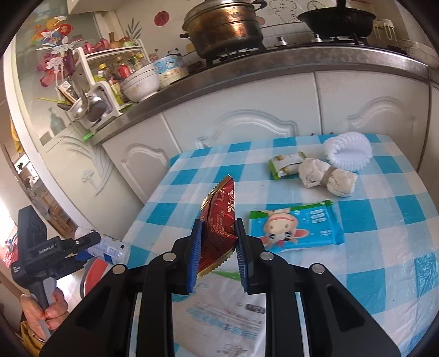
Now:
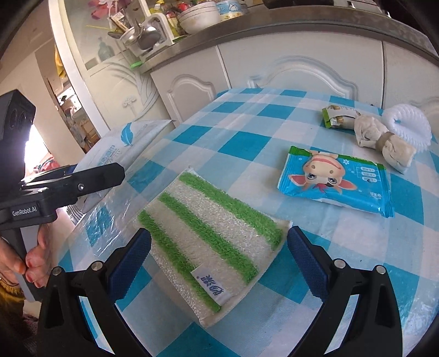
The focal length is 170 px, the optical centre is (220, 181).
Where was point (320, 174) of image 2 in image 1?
[278, 232]
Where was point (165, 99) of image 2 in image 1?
[120, 169]
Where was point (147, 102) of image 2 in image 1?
[104, 173]
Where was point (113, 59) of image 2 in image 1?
[65, 131]
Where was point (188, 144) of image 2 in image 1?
[161, 225]
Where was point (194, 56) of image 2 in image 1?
[141, 126]
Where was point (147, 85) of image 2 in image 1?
[101, 156]
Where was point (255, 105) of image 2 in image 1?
[208, 170]
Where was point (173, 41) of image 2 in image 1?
[119, 111]
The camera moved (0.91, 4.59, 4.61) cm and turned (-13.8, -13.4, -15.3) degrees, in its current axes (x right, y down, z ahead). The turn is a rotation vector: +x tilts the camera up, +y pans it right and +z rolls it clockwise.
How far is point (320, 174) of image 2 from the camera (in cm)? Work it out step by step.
Same point in image 1: (278, 232)
Lens distortion: too large to triangulate
Depth ≈ 13.9 cm
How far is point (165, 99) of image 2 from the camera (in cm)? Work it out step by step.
Same point in image 1: (120, 169)
Lens distortion: too large to triangulate
Depth ≈ 67.2 cm
